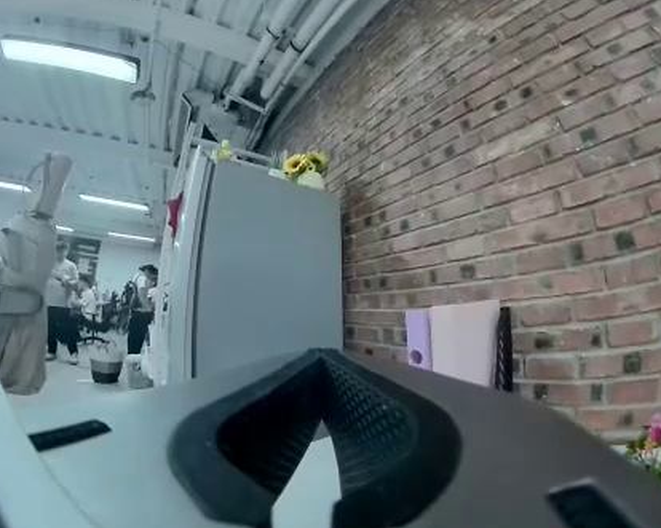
Operator: the depth at the spot at pixel (328, 181)?
Robot: 1.17 meters
Operator: the depth at the spot at pixel (150, 192)?
Robot: 3.65 meters
Operator: the depth at the spot at pixel (146, 195)?
Robot: 3.67 meters
Operator: the depth at the spot at pixel (350, 145)?
Robot: 1.04 meters
Operator: the depth at the spot at pixel (275, 75)?
Robot: 1.32 meters
